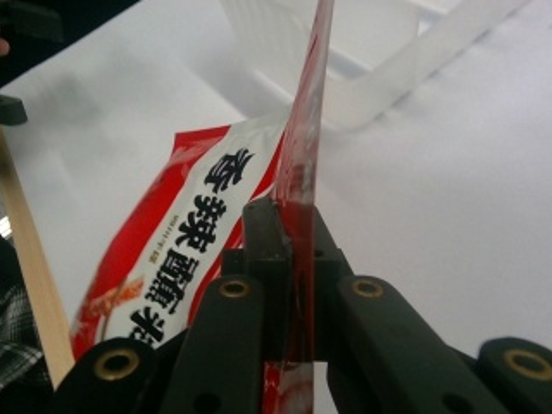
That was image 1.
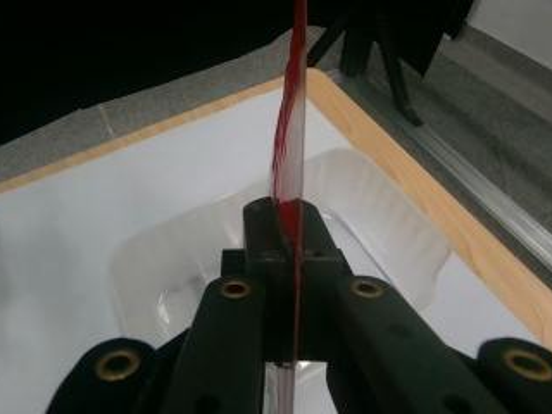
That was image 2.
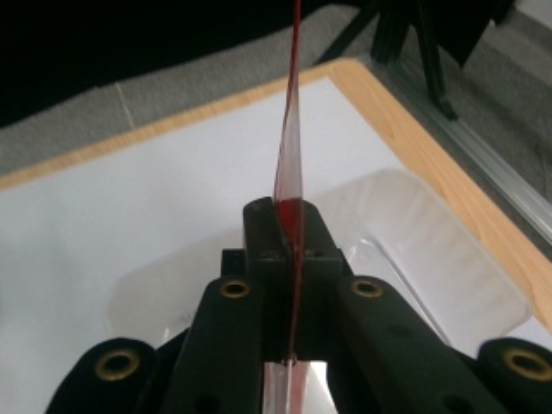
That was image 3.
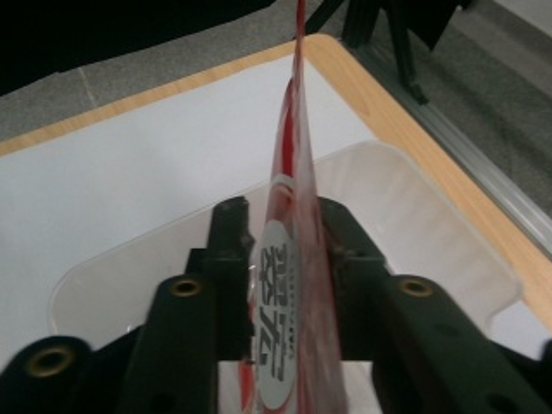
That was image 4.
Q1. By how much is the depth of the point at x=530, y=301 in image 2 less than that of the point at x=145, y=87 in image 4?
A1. 864 mm.

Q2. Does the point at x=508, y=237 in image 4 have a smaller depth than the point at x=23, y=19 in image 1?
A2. No.

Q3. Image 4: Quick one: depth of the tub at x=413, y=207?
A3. 262 mm.

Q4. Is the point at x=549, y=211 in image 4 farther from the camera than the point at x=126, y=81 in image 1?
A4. Yes.

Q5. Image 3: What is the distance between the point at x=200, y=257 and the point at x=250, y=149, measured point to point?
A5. 181 mm.

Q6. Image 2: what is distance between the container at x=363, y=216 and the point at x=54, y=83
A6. 1221 mm.

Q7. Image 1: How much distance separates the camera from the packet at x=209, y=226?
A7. 241 mm.

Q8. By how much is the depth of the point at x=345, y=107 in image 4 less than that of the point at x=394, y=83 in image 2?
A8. 985 mm.

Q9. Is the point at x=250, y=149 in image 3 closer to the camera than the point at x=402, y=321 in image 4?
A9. No.

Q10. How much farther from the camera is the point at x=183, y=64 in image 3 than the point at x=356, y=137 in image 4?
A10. 995 mm.

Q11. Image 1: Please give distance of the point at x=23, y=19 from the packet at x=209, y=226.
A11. 243 mm.

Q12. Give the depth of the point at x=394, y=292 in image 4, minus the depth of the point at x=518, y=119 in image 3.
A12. -1248 mm.

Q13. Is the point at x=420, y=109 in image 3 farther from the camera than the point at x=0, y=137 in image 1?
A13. Yes.

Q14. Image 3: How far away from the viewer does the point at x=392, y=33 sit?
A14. 1365 mm.

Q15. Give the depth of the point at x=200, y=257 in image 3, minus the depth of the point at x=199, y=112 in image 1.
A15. -47 mm.

